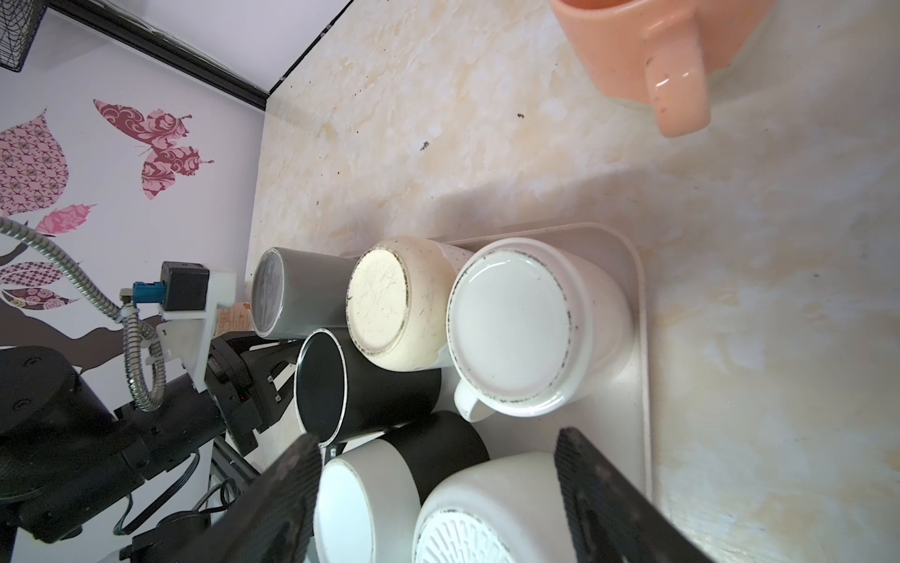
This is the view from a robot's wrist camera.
<question>If y coordinates were measured upward from the bottom edge of the photo, which of the orange mug seen at (651, 48) or the black mug seen at (357, 399) would have the larger y?
A) the black mug
B) the orange mug</question>
<answer>B) the orange mug</answer>
<question>Assuming grippers parked at each side edge of the image and the closer one picks things up, will the right gripper pick up the orange mug seen at (651, 48)?
A) no
B) yes</question>
<answer>B) yes</answer>
<question>If the picture were flipped upside down, would the orange mug seen at (651, 48) be below the white mug seen at (539, 313)?
A) yes
B) no</question>
<answer>A) yes</answer>
<question>If the photo were flipped upside down, which of the black mug seen at (357, 399) or the white mug seen at (539, 313) would end up nearer the bottom edge?
A) the white mug
B) the black mug</question>
<answer>A) the white mug</answer>
<question>Suppose you stand behind the camera facing the same way. Which shoulder, left or right, is the orange mug seen at (651, 48) closer to?
A) right
B) left</question>
<answer>A) right</answer>
<question>Viewing this image upside down (turned, not mirrored), which side of the white mug seen at (539, 313) is the black mug seen at (357, 399) on, right or left?
A) left
B) right</question>
<answer>B) right</answer>
